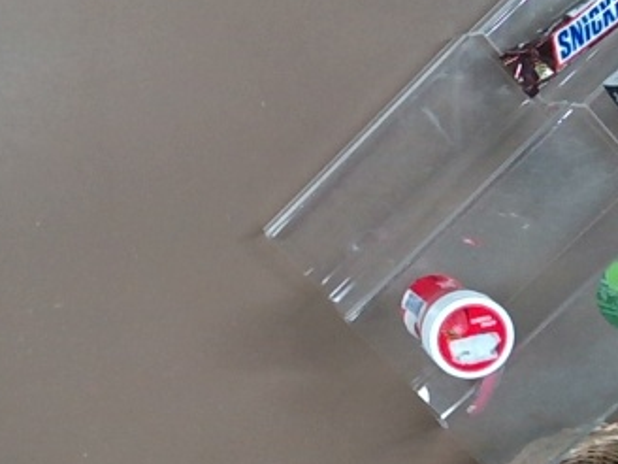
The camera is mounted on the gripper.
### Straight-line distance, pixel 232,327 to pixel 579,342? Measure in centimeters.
The estimated distance from pixel 579,342 to pixel 232,327 is 27.3 centimeters.

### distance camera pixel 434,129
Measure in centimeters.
Pixel 434,129 appears at a camera distance of 61.6 centimeters.

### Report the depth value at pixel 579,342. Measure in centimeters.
Seen from the camera, pixel 579,342 lies at a depth of 62.1 centimeters.

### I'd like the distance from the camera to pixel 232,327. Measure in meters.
In this image, the depth of pixel 232,327 is roughly 0.626 meters.

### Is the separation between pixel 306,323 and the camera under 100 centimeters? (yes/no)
Yes.

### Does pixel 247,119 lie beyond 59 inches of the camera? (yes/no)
No.

